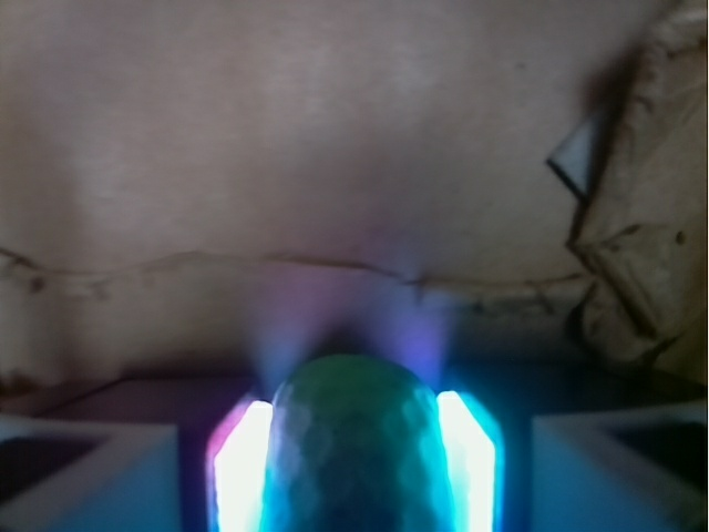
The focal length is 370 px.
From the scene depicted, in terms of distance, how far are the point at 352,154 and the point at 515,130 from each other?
2.7cm

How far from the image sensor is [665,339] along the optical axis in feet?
0.209

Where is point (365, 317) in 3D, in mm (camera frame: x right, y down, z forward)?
(5, 9, 68)

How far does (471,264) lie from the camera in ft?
0.213

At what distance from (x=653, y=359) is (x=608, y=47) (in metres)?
0.057

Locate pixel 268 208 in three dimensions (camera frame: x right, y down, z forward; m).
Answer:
(-0.012, -0.011, 0.063)

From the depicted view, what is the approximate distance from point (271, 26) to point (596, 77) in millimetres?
53

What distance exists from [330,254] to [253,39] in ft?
0.122

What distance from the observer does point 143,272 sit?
6.6 cm

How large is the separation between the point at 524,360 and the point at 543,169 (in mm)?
36

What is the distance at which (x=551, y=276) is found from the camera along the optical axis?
0.212 feet

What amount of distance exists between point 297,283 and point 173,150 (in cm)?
3.1

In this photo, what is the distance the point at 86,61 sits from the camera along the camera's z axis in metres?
0.057

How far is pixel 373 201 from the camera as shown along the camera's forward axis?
6.3cm

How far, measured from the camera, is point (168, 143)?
0.060 m

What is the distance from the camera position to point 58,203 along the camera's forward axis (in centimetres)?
6.3

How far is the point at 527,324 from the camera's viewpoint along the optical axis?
67mm

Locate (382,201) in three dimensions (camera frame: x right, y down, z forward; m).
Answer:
(0.008, -0.012, 0.063)
